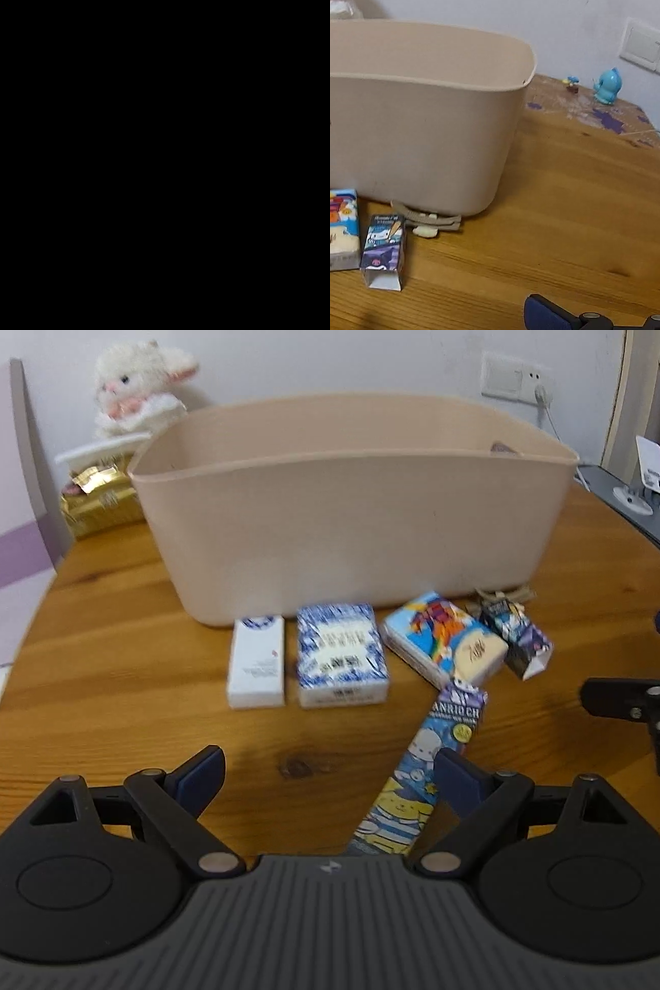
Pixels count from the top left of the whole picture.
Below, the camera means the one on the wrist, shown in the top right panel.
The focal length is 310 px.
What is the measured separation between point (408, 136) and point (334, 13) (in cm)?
43.1

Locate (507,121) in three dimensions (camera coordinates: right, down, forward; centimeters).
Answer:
(0.9, -2.8, 20.2)

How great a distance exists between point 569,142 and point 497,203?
17.2 centimetres

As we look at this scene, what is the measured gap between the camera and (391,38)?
0.351m

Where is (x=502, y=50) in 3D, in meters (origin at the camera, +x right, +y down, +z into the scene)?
(0.014, -0.132, 0.343)

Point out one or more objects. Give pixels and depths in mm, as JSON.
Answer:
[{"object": "small open-ended carton", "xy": [384, 251], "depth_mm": 186}, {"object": "beige bin", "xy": [368, 132], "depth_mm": 196}]

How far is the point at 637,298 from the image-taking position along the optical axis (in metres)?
0.224

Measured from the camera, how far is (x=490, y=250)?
0.235 m

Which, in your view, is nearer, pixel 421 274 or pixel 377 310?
pixel 377 310

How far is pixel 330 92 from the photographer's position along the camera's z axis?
6.98 inches

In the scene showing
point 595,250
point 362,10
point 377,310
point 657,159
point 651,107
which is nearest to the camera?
point 377,310

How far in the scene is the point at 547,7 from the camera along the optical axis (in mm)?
561

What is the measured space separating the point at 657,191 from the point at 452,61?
0.296 meters

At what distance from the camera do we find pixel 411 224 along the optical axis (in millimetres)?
234

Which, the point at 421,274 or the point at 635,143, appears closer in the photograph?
the point at 421,274

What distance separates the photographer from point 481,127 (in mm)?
194

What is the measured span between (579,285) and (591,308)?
0.071 ft

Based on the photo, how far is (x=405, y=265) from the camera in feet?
0.684
